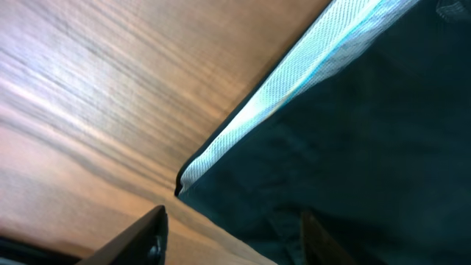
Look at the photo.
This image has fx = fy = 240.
Q: What's the left-right and up-down distance between where the gripper is pointing and the pale grey garment near [352, 21]? No need to be exact.
A: 7 cm right, then 7 cm up
Q: The gripper needs to line up with the black fabric near [355, 157]; what side-to-side move does that take? No need to be exact.
A: 9 cm right
Q: gripper pushed 20 cm where it points... still short of the pale grey garment near [352, 21]? (yes/no)
A: no
Q: Going 7 cm along the direction the fingers point: short of the black fabric near [355, 157] still? (yes/no)
A: yes
